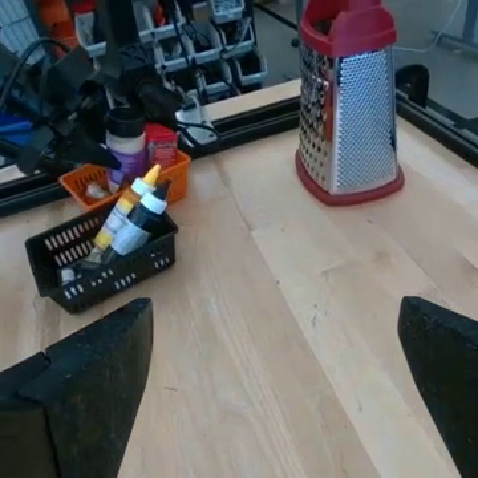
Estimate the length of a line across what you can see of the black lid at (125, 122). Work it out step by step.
Actual size ~ 5.0 cm
Opposite edges: (105, 122), (145, 122)
Size in the image = 145 - 105 = 40 px
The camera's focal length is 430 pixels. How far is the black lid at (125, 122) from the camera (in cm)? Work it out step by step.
Distance = focal length * actual size / size in the image = 430 * 5.0 / 40 = 53.8 cm
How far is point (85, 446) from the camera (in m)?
0.070
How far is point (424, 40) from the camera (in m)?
3.059
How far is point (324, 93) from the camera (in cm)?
48.1
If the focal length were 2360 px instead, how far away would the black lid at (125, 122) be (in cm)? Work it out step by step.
Distance = focal length * actual size / size in the image = 2360 * 5.0 / 40 = 295.0 cm
